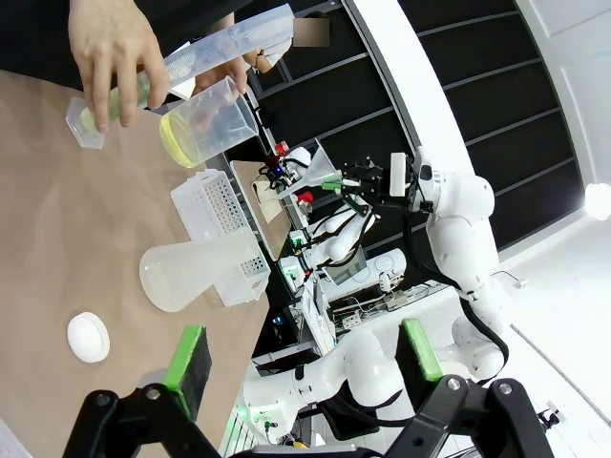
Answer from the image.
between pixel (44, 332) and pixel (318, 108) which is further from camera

The more distant is pixel (318, 108).

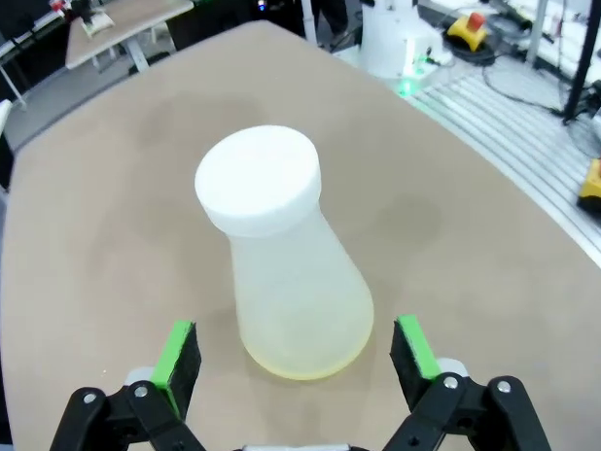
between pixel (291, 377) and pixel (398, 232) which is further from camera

The more distant is pixel (398, 232).

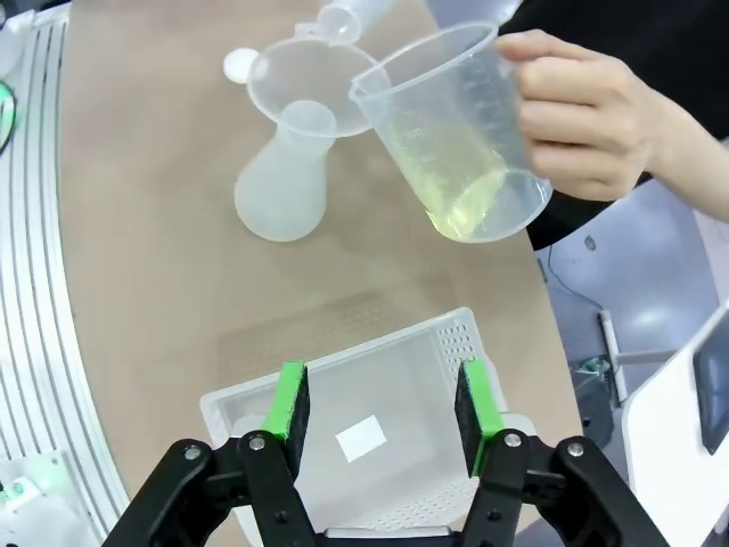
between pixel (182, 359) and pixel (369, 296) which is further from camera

The more distant is pixel (369, 296).

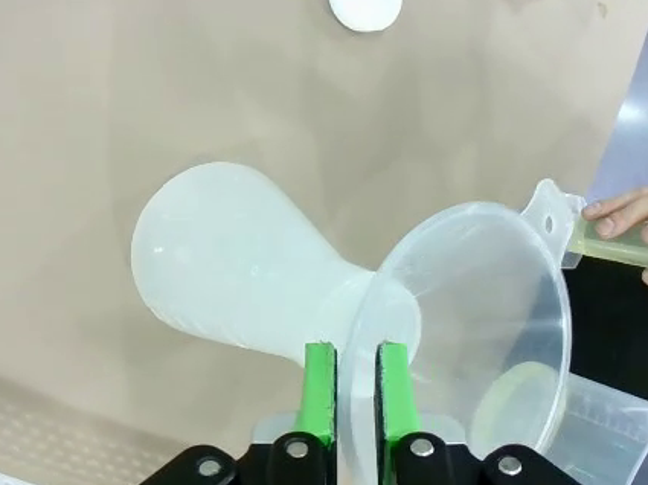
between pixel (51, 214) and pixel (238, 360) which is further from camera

The more distant is pixel (238, 360).

